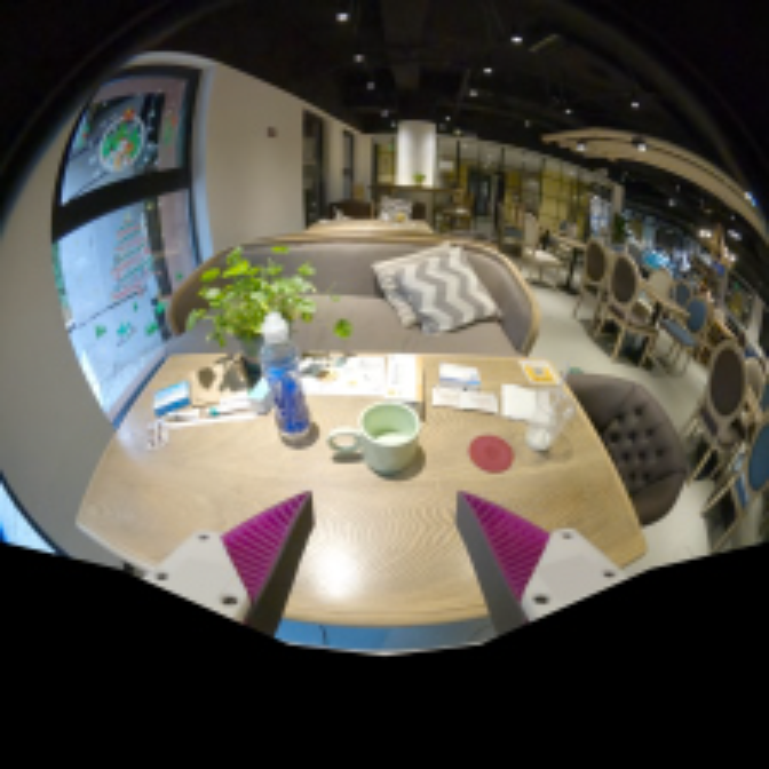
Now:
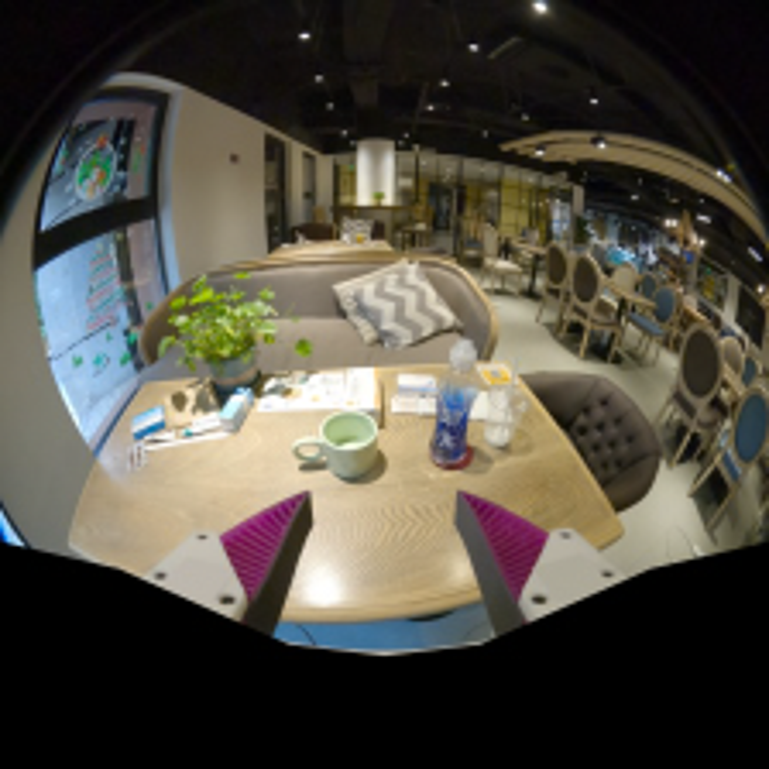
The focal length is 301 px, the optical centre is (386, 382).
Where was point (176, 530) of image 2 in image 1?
[195, 517]
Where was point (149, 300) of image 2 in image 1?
[179, 270]
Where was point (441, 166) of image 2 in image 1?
[482, 152]
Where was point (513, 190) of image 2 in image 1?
[554, 182]
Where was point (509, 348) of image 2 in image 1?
[545, 342]
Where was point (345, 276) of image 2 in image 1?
[385, 255]
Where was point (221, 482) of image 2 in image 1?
[247, 468]
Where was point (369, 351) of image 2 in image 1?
[406, 335]
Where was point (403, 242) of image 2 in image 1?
[442, 224]
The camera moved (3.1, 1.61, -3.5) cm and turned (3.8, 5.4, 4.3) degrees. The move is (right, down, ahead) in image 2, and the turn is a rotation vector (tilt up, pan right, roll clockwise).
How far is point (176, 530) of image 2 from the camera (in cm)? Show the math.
Same point in image 1: (195, 517)
Lens distortion: too large to triangulate
Depth by eye ≈ 37.7 cm
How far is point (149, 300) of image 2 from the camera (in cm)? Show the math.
Same point in image 1: (179, 270)
Lens distortion: too large to triangulate
Depth by eye ≈ 148.1 cm
